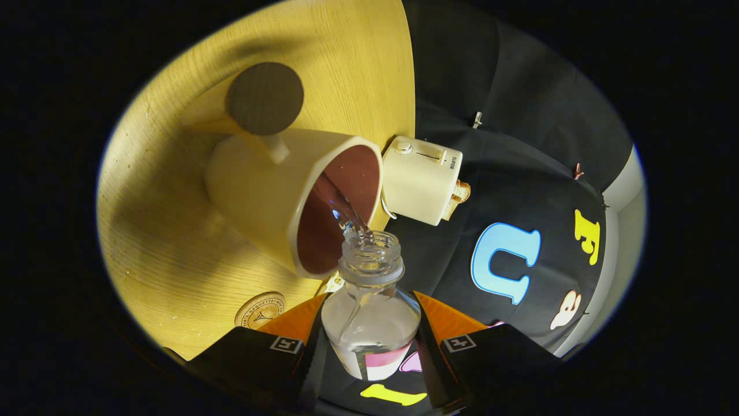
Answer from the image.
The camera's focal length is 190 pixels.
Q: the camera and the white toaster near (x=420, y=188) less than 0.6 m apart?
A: yes
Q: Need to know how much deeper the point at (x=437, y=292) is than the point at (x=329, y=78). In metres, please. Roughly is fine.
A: 0.38 m
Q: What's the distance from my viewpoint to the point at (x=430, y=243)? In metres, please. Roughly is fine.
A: 0.61 m
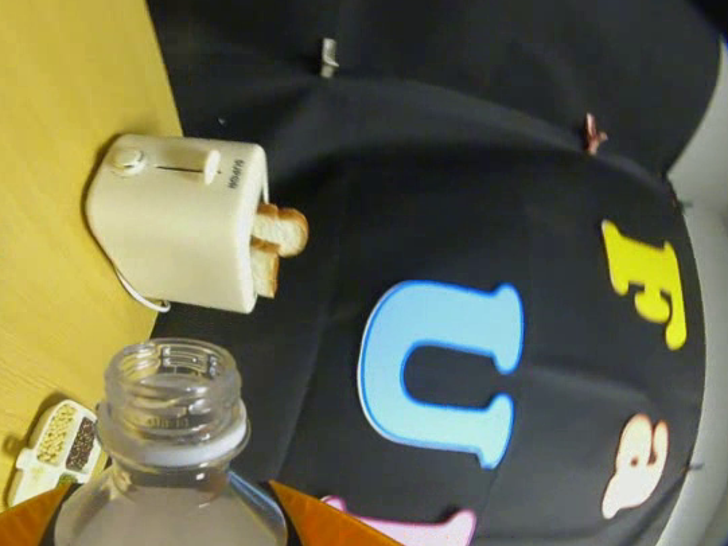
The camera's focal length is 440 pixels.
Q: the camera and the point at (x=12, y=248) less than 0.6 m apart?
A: yes
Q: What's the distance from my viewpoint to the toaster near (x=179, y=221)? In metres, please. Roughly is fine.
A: 0.36 m
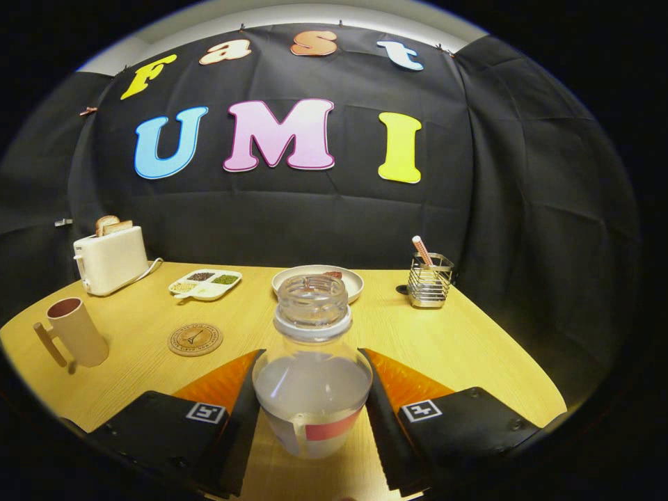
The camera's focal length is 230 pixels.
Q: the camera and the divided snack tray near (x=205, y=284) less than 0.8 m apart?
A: yes
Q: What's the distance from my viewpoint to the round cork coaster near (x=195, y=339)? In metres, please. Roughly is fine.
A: 0.27 m
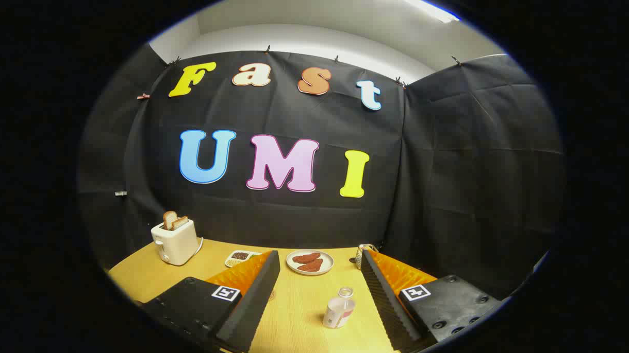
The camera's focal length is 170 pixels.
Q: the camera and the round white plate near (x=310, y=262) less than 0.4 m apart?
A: no
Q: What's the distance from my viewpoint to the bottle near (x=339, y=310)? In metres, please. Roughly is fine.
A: 0.23 m
